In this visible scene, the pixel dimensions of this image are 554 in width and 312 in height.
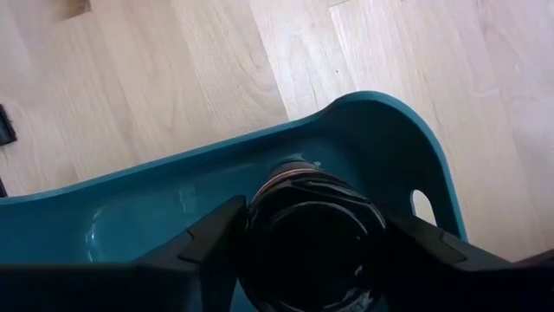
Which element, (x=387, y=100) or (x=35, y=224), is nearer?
(x=387, y=100)

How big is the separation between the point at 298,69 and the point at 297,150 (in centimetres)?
5.2

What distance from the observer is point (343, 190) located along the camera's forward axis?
80mm

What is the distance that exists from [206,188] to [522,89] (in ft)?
0.72

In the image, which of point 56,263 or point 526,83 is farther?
point 526,83

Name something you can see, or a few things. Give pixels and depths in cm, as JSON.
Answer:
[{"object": "dark-lidded jar", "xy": [312, 233], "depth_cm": 7.7}, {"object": "dark lid", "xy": [312, 216], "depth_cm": 7.7}]

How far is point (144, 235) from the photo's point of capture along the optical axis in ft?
0.59

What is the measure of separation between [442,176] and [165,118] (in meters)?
0.16

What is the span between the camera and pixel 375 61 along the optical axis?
0.18m

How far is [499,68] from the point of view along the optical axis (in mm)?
183

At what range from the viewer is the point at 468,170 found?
18.6cm

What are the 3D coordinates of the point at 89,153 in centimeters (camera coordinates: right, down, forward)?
(-12.2, -0.2, 17.9)

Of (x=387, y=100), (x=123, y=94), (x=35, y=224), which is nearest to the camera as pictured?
(x=387, y=100)

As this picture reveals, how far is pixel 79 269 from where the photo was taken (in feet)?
0.11

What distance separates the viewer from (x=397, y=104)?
0.329 feet

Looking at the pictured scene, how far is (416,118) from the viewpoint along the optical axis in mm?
101

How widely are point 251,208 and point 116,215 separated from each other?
136mm

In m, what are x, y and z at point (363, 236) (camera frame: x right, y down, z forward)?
(0.023, 0.021, 0.076)
